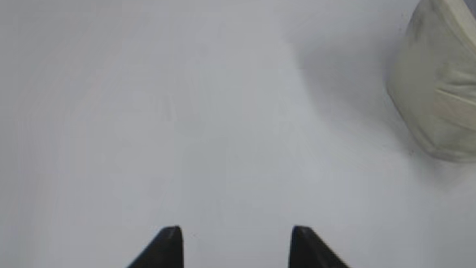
**to point at the bag @ 445,78 how must the gripper move in left right and up down
[cm]**
right 18.7 cm; up 0.2 cm

**How far in front of the end effector tip, along its axis, is the bag @ 445,78? [cm]**
approximately 25.0 cm

